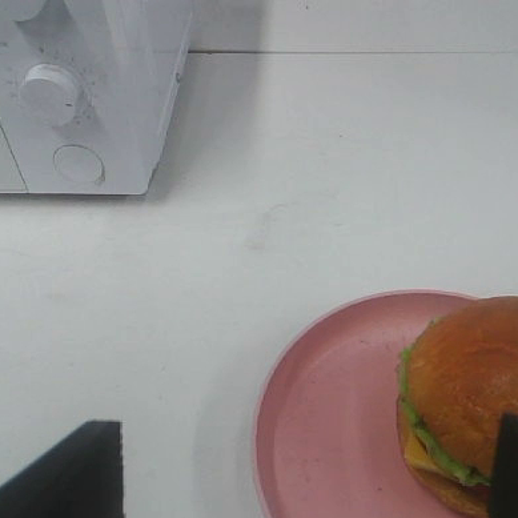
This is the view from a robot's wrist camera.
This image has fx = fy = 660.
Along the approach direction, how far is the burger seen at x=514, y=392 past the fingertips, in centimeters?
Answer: 16.0cm
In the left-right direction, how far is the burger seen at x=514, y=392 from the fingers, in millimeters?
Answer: right 96mm
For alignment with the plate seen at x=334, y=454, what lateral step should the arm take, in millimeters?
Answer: right 20mm
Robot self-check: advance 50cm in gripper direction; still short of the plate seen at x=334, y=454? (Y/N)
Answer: N
